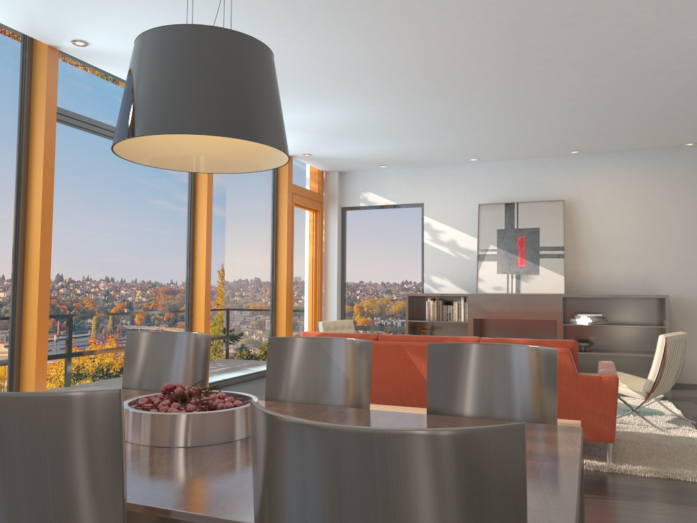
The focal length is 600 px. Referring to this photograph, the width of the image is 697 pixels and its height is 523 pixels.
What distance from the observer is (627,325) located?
25.5 feet

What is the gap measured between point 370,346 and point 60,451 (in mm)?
1422

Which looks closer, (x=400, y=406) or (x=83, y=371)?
(x=400, y=406)

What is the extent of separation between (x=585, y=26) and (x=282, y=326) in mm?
5629

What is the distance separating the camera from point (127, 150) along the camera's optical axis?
80.1 inches

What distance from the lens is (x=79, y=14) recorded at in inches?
171

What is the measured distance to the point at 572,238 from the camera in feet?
28.2

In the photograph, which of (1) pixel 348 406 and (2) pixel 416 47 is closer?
(1) pixel 348 406

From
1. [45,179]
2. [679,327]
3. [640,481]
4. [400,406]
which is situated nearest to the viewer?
[640,481]

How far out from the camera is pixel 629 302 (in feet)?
26.7

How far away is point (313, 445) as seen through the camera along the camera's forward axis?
2.92 feet

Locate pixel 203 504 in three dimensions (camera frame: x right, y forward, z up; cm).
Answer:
(-30, 127, -52)

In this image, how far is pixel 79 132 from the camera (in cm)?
542

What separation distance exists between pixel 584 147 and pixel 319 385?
22.3 feet

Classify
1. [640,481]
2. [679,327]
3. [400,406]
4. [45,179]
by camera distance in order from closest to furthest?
[640,481]
[400,406]
[45,179]
[679,327]

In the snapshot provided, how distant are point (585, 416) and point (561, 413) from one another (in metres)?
0.15

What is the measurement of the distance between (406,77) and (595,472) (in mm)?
3633

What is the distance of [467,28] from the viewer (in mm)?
4541

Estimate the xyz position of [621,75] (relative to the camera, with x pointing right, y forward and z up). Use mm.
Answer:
(2486, 5491, 1639)

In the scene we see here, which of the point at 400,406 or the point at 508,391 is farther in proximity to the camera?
the point at 400,406

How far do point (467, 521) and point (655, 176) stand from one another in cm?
853

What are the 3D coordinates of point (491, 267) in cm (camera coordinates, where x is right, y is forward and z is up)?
(205, 869, -16)

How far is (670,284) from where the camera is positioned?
26.6ft
